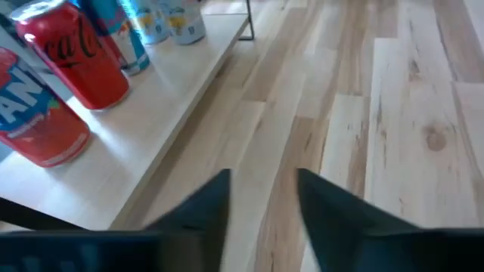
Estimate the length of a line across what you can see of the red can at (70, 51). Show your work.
Physical size ≈ 6.2 cm
Opposite edges: (52, 69), (94, 30)
Apparent size = √((94 - 52)² + (69 - 30)²) = 57 px
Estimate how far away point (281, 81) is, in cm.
36.8
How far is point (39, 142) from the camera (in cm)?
23.5
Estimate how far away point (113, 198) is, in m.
0.23
